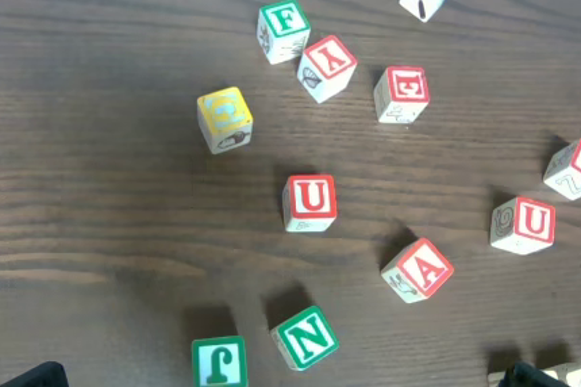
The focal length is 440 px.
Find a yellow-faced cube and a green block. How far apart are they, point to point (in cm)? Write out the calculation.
Yellow-faced cube: pixel (224, 111), depth ≈ 29.6 cm
Green block: pixel (218, 352), depth ≈ 25.3 cm
Gap in the image plane ≈ 15.0 cm
Depth gap = 29.6 - 25.3 = 4.3 cm
Total distance = √(gap in the image plane² + depth gap²) = √(15.0² + 4.3²) = 15.6 cm
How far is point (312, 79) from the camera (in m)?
0.328
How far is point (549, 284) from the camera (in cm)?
32.8
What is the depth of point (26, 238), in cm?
28.5
